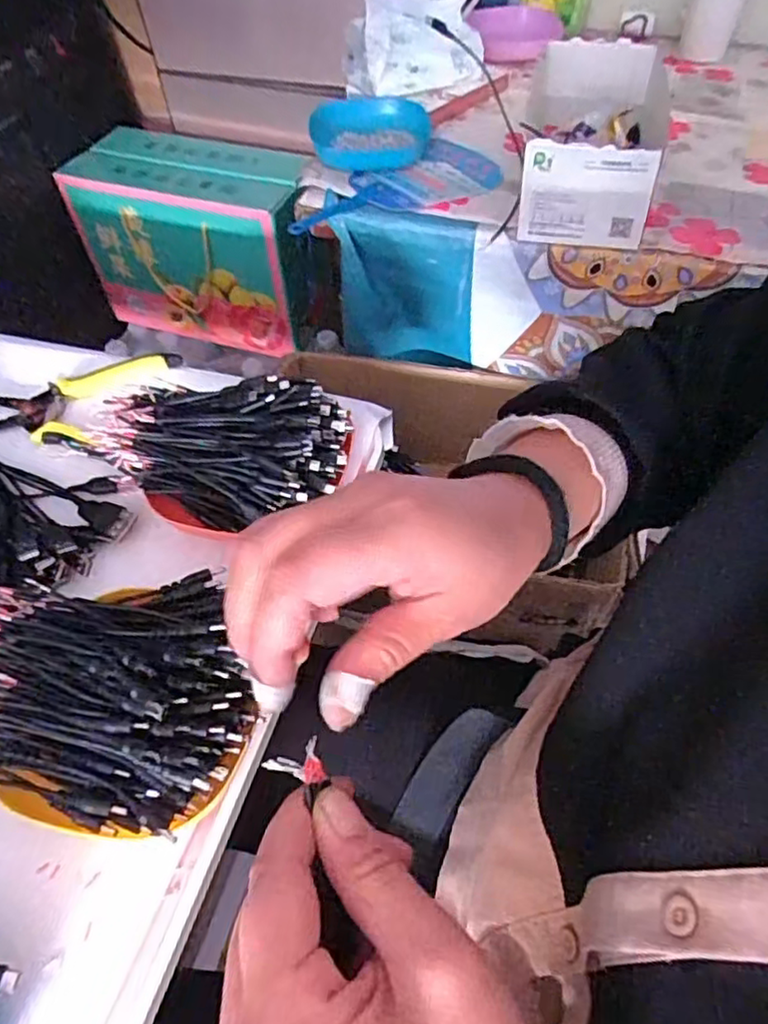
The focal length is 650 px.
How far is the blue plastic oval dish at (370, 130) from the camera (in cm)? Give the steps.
Opposite edges: (309, 135), (432, 131)
Actual size ≈ 14.5 cm
Size in pixels = √((432 − 309)² + (135 − 131)²) = 123 px
Depth = focal length × actual size / size in pixels = 650 × 14.5 / 123 = 76.6 cm
